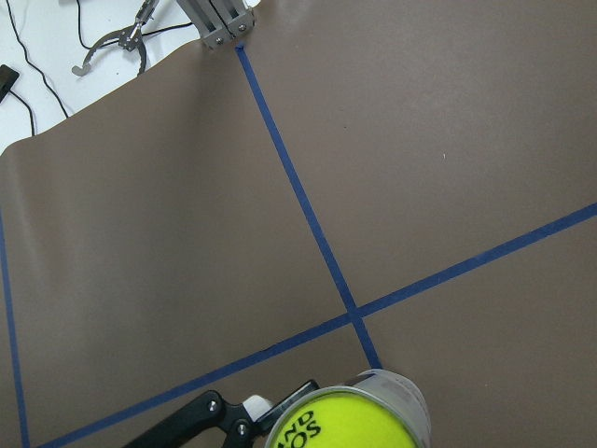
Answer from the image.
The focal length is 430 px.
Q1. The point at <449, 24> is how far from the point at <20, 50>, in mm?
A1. 787 mm

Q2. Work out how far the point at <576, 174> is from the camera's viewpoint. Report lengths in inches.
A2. 15.1 in

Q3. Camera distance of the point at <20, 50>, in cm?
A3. 81.8 cm

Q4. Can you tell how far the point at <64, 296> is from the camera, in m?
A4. 0.518 m

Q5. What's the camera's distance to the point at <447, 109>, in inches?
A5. 17.2 in

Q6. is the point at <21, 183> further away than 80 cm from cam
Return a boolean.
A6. false

